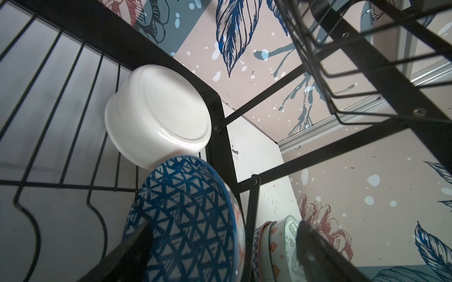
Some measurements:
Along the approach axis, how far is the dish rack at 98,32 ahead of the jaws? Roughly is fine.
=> 15 centimetres
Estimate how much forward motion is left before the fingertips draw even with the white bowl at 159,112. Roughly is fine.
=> 8 centimetres
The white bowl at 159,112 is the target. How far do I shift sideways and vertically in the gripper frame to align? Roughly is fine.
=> left: 6 centimetres, then up: 4 centimetres
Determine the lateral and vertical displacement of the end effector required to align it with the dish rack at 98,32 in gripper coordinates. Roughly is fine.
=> left: 14 centimetres, then up: 11 centimetres
